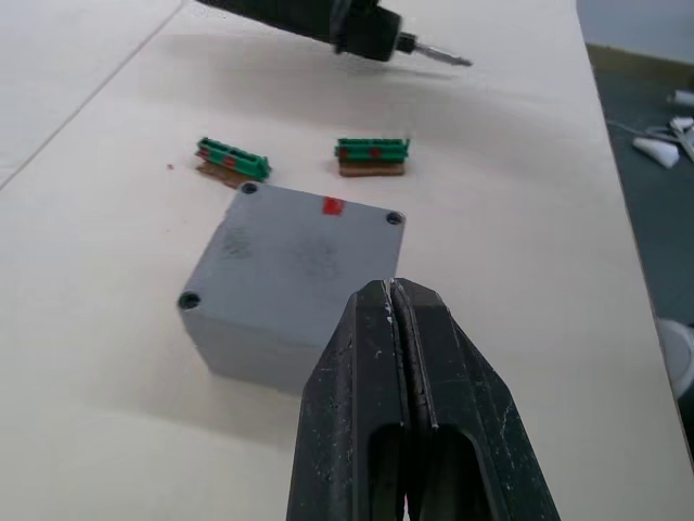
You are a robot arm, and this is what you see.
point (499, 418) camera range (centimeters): 6.1
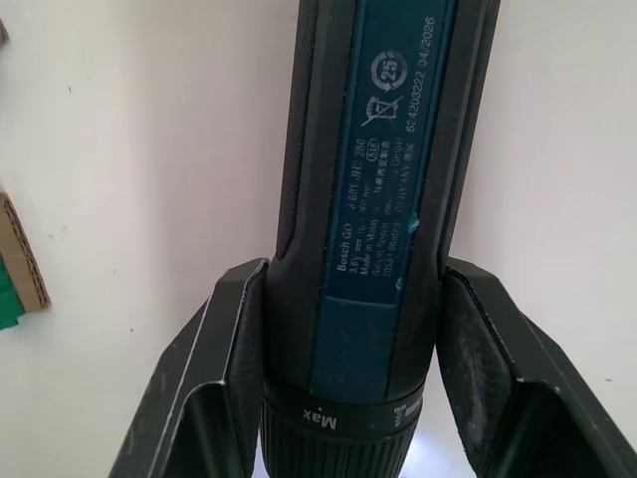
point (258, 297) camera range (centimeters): 7.9
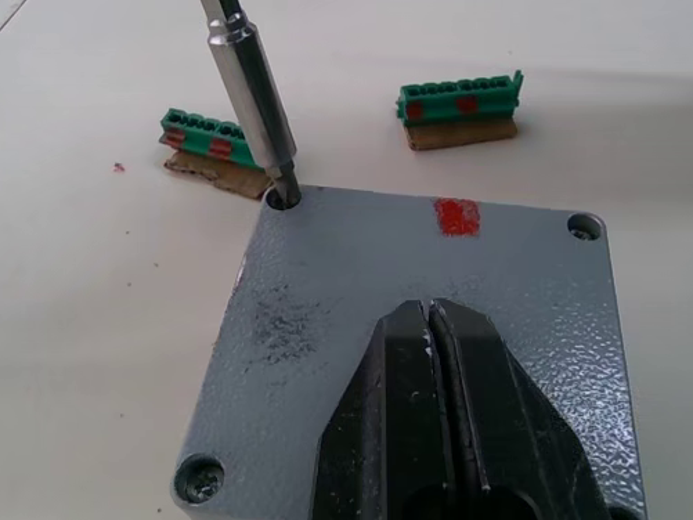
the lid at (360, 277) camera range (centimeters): 10.1
